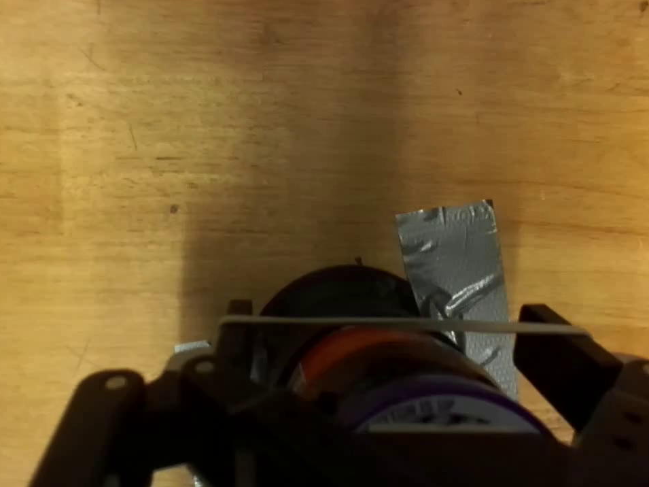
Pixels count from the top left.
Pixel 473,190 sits 24 cm from the camera.
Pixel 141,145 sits 23 cm from the camera.
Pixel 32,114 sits 22 cm from the camera.
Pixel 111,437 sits 9 cm from the camera.
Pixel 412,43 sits 24 cm from the camera.
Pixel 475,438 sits 9 cm from the camera.
